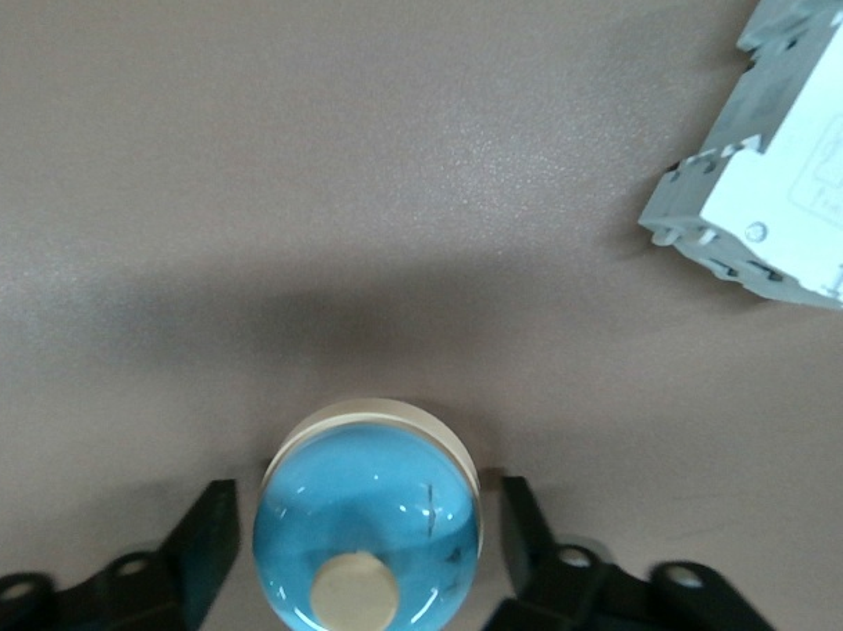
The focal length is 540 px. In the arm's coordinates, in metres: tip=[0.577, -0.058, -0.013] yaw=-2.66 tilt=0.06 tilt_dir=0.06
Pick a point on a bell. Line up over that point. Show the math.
Bell: pixel (367, 508)
Going straight down, the gripper lands at: (367, 495)
Error right in the picture ≈ 0.005 m
Error up in the picture ≈ 0.016 m (measured parallel to the ground, though from here the point appears below the landing spot)
Picture right, in the arm's axes = (cos(yaw), sin(yaw)) = (cos(-2.66), sin(-2.66)) = (-0.886, -0.463)
Picture up, in the arm's axes = (-sin(yaw), cos(yaw)) = (0.463, -0.886)
Move = error right × picture right + error up × picture up = 0.005 × (-0.886, -0.463) + 0.016 × (0.463, -0.886) = (0.003, -0.016) m
New position = tip + move = (0.577, -0.058) + (0.003, -0.016) = (0.580, -0.074) m
Length of the move = √(0.003² + (-0.016)²) = 0.016 m
Lined up before the move (within 0.02 m)? 0.016 < 0.02, so yes
